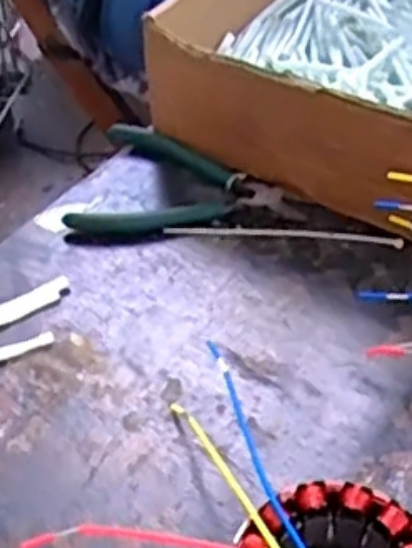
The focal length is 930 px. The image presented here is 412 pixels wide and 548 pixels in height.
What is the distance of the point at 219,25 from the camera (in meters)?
0.668

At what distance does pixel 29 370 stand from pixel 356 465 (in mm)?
181

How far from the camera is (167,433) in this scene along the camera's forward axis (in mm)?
468

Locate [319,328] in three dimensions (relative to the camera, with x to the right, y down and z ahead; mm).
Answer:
(64, 31, 524)

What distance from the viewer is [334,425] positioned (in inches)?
18.60

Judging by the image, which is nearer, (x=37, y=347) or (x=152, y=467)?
(x=152, y=467)

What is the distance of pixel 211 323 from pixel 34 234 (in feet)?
0.433

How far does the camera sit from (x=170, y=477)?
448 millimetres

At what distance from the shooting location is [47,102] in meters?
1.701

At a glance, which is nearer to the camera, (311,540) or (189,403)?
(311,540)

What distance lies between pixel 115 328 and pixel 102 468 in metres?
0.099

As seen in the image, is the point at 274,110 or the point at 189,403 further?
the point at 274,110

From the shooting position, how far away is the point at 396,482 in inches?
17.44

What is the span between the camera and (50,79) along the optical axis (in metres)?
1.678

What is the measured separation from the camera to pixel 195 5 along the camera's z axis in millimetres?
634

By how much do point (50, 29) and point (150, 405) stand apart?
80.4 centimetres

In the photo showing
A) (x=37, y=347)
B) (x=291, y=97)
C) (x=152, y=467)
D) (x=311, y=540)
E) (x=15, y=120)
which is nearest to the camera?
(x=311, y=540)

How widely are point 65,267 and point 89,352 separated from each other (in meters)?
0.075

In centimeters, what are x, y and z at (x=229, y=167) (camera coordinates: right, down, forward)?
(1.6, -7.2, 63.6)

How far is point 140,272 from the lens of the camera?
55.9 centimetres

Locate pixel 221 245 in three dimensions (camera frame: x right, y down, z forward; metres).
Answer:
(0.009, -0.017, 0.577)

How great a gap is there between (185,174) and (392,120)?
15.5 cm

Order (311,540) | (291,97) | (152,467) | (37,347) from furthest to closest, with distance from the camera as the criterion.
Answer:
(291,97), (37,347), (152,467), (311,540)
